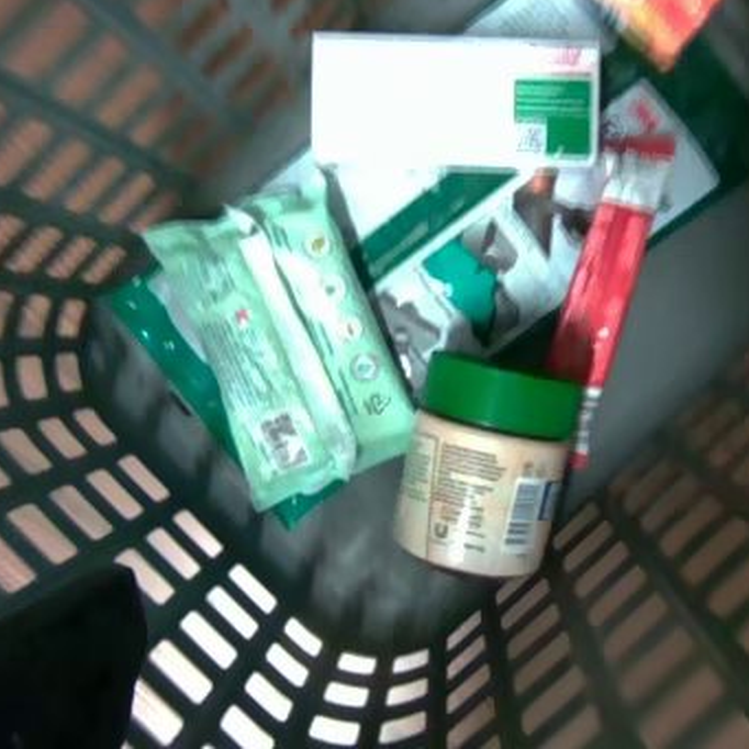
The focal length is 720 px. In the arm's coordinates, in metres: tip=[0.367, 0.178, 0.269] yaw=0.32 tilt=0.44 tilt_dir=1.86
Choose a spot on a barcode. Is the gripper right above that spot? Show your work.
Barcode: at (530, 495)
Spot straight below the gripper: (459, 433)
Error right in the picture ≈ 0.029 m
Error up in the picture ≈ -0.025 m
Picture right, in the arm's axes = (cos(yaw), sin(yaw)) = (cos(0.32), sin(0.32)) = (0.949, 0.315)
Picture up, in the arm's axes = (-sin(yaw), cos(yaw)) = (-0.315, 0.949)
Move = error right × picture right + error up × picture up = 0.029 × (0.949, 0.315) + (-0.025) × (-0.315, 0.949) = (0.035, -0.015) m
New position = tip + move = (0.367, 0.178) + (0.035, -0.015) = (0.402, 0.163) m
Distance to move = √(0.035² + (-0.015)²) = 0.038 m
Lined up (within 0.02 m)? 0.038 ≥ 0.02, so no
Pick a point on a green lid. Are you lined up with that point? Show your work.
Green lid: at (510, 400)
Spot straight below the gripper: (459, 433)
Error right in the picture ≈ 0.020 m
Error up in the picture ≈ 0.012 m
Picture right, in the arm's axes = (cos(yaw), sin(yaw)) = (cos(0.32), sin(0.32)) = (0.949, 0.315)
Picture up, in the arm's axes = (-sin(yaw), cos(yaw)) = (-0.315, 0.949)
Move = error right × picture right + error up × picture up = 0.020 × (0.949, 0.315) + 0.012 × (-0.315, 0.949) = (0.015, 0.018) m
New position = tip + move = (0.367, 0.178) + (0.015, 0.018) = (0.382, 0.196) m
Distance to move = √(0.015² + 0.018²) = 0.023 m
Lined up (within 0.02 m)? 0.023 ≥ 0.02, so no
